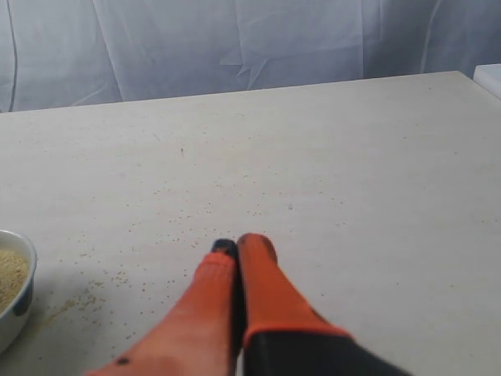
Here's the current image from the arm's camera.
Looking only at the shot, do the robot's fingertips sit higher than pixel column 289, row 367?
Yes.
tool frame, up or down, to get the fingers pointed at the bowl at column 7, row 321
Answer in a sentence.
You'd move down.
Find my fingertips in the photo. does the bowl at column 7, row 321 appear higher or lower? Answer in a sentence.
The bowl at column 7, row 321 is lower in the photo.
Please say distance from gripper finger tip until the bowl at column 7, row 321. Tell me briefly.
Something like 223 mm.
